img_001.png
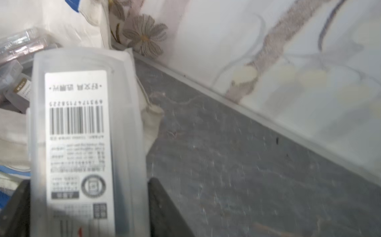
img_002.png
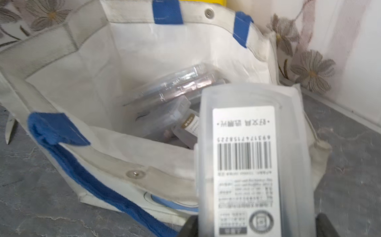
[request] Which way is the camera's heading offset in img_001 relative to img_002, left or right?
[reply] Right.
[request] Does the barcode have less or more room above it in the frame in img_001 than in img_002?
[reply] Less.
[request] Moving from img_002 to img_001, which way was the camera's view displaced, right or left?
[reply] Right.
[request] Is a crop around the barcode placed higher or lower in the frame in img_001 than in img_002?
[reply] Higher.
